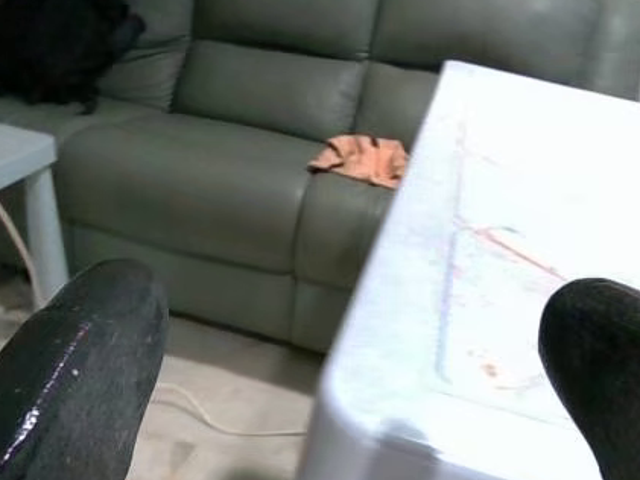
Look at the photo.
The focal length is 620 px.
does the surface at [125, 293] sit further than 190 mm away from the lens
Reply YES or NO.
NO

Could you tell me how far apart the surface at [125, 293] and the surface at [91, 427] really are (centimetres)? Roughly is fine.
2

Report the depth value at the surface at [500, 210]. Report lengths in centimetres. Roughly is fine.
39

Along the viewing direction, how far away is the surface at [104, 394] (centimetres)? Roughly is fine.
7

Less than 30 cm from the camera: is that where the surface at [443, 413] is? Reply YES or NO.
YES

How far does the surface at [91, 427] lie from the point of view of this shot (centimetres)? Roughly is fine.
7

